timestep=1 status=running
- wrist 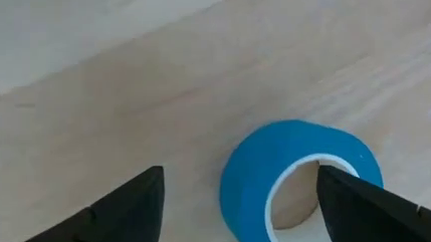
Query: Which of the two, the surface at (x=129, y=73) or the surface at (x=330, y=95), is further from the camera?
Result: the surface at (x=330, y=95)
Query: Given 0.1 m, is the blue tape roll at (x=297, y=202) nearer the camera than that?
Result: no
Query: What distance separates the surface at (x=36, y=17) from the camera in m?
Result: 0.109 m
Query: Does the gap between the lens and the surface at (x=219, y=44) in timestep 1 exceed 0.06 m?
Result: yes
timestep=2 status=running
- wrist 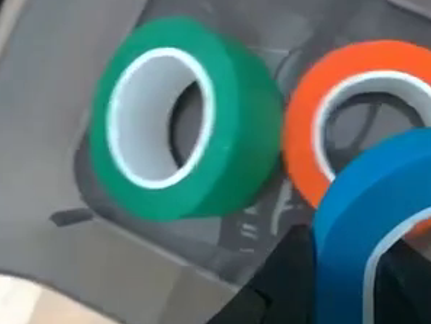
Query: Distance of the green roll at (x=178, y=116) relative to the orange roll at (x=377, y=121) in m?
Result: 0.074 m
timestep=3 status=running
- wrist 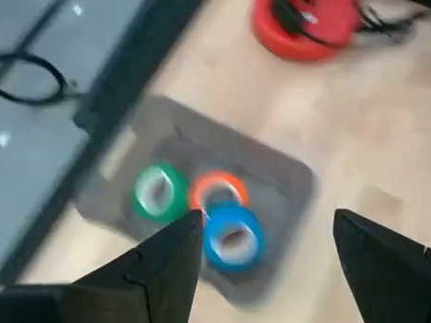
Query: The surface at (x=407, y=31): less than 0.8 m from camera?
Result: yes
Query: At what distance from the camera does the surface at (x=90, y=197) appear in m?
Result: 0.369 m
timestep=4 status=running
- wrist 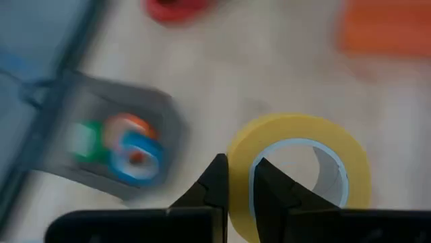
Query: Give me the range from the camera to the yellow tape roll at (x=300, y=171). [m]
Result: 0.282 m
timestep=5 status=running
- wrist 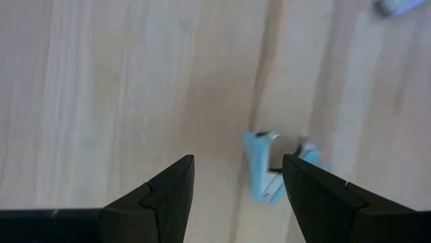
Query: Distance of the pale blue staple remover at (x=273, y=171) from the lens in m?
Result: 0.159 m
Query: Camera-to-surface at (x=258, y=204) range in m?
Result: 0.168 m
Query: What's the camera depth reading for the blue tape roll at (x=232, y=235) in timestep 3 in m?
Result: 0.295 m
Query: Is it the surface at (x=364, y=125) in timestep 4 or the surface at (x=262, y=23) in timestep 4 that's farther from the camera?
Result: the surface at (x=262, y=23) in timestep 4
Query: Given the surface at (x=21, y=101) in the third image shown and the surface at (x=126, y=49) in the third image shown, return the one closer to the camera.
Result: the surface at (x=126, y=49) in the third image shown
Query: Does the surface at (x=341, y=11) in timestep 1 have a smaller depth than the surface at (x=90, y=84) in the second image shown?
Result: yes
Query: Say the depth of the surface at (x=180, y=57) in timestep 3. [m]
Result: 0.417 m
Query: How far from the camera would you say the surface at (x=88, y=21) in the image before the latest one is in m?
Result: 0.401 m
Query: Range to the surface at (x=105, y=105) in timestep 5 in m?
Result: 0.148 m
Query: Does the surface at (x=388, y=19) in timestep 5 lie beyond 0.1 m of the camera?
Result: yes
